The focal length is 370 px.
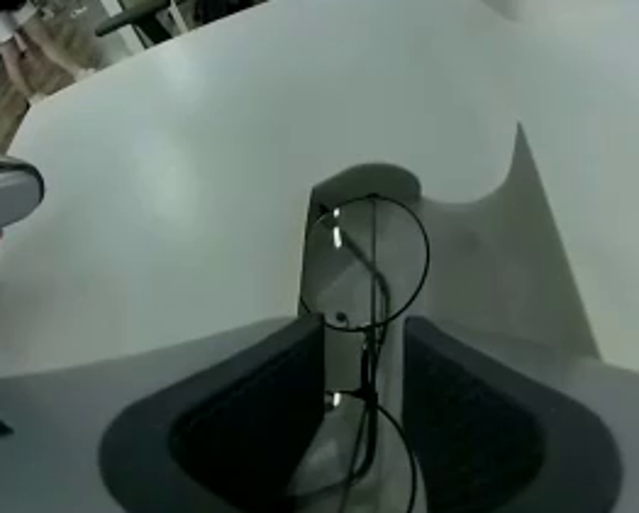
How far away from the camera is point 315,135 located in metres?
0.212

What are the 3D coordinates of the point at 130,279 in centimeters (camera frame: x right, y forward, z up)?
(-10.4, 20.1, -1.6)

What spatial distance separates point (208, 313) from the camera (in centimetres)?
17.7

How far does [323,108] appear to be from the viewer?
0.222 metres

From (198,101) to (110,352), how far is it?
0.187 meters

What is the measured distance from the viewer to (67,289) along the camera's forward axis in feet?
0.698

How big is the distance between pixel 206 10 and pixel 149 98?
35.3 centimetres

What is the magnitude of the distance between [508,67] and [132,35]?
4.044 feet

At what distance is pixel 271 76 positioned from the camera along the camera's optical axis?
25.5 centimetres

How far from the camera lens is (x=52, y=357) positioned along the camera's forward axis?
19.4 centimetres

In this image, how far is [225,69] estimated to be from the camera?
0.913 feet

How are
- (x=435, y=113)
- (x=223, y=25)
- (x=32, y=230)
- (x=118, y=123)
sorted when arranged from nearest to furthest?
(x=435, y=113) → (x=32, y=230) → (x=118, y=123) → (x=223, y=25)

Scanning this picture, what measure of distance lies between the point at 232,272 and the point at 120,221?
0.316 ft

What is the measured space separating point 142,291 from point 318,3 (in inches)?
11.76

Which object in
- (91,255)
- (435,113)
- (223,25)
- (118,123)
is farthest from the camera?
(223,25)

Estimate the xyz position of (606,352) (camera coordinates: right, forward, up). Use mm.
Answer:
(100, 113, -41)

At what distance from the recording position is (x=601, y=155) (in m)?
0.147

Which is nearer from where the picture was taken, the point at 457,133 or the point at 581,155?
the point at 581,155

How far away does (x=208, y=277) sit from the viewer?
187 mm

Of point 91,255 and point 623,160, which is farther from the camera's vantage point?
point 91,255

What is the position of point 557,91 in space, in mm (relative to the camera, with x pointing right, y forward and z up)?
(140, 172, 90)

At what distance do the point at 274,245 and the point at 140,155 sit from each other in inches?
5.64

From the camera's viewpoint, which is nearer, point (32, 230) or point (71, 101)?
point (32, 230)
